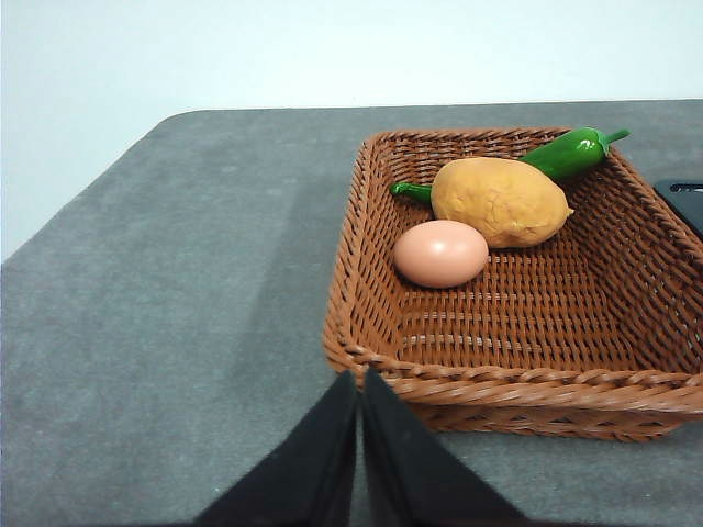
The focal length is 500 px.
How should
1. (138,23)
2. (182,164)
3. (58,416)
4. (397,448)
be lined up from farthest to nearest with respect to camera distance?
(138,23), (182,164), (58,416), (397,448)

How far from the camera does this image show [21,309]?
1.105ft

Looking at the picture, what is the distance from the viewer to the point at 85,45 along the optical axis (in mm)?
666

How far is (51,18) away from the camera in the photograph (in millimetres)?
646

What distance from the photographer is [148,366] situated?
0.289 m

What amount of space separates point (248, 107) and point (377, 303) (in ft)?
1.718

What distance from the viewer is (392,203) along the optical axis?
39.4 cm

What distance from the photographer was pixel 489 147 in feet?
1.382

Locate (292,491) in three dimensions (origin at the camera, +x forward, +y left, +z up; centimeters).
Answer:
(7.3, 1.0, -3.3)

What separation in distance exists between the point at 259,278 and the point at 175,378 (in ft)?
0.330

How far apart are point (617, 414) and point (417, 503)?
0.605ft

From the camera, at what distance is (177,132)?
2.124 ft

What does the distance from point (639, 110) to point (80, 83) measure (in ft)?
2.468

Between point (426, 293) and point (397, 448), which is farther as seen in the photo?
point (426, 293)

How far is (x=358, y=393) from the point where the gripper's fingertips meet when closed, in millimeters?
63

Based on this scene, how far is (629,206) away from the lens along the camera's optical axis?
324 mm

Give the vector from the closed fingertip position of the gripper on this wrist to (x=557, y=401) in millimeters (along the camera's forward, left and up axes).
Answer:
(65, -73, -22)

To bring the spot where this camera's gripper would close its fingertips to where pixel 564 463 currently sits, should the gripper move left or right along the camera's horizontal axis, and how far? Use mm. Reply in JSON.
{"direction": "right", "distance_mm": 93}

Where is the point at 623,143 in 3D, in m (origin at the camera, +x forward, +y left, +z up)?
(0.560, -0.294, 0.135)

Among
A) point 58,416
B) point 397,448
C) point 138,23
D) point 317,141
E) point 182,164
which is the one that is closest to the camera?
point 397,448

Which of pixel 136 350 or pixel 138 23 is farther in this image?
pixel 138 23

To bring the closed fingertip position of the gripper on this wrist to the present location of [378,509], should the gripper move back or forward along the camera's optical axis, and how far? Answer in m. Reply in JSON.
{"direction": "back", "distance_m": 0.021}

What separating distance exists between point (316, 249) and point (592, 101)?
20.19 inches

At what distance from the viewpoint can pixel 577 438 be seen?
0.796ft

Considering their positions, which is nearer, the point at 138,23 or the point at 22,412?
the point at 22,412

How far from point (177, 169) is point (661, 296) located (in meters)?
0.458

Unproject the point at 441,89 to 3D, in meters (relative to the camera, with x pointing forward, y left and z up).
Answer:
(0.692, -0.112, 0.242)
